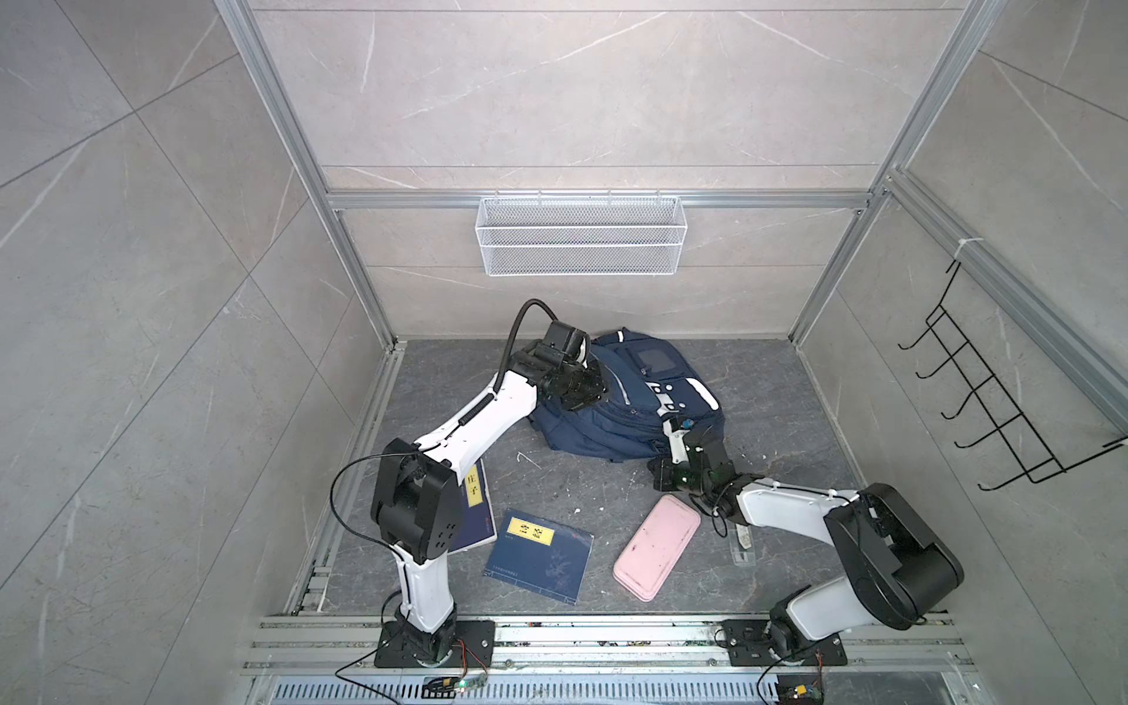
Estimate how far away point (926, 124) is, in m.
0.817
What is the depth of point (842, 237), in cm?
102.3
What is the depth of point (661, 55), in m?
0.744
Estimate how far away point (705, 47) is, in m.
0.740
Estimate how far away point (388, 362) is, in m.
1.230
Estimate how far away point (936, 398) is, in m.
0.813
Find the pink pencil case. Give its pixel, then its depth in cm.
(649, 557), 82.6 cm
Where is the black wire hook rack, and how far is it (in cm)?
(1007, 424), 64.5 cm
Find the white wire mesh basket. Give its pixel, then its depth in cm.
(540, 227), 93.8 cm
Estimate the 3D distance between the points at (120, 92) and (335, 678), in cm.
84.1
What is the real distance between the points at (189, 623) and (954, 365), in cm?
129.0
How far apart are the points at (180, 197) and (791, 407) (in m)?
1.259
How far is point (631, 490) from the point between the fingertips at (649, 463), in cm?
7.1
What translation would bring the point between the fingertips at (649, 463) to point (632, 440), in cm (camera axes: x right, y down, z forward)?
-4.4, -5.7, -4.7
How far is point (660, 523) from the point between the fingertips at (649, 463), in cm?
12.7
